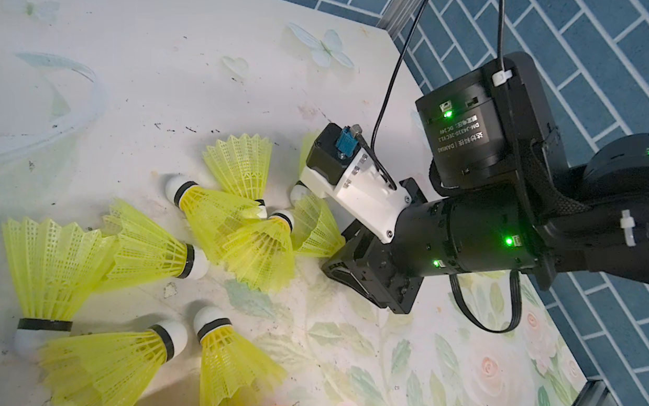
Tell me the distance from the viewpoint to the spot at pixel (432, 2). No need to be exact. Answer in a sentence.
Looking through the camera, the spot at pixel (432, 2) is about 67 cm away.
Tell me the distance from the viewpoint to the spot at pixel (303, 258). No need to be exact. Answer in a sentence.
Looking through the camera, the spot at pixel (303, 258) is about 36 cm away.
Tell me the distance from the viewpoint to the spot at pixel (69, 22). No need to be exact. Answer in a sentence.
Looking through the camera, the spot at pixel (69, 22) is about 37 cm away.
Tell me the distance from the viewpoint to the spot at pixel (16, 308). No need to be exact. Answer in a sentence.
Looking through the camera, the spot at pixel (16, 308) is about 24 cm away.
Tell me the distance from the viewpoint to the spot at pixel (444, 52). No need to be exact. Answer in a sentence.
Looking through the camera, the spot at pixel (444, 52) is about 66 cm away.
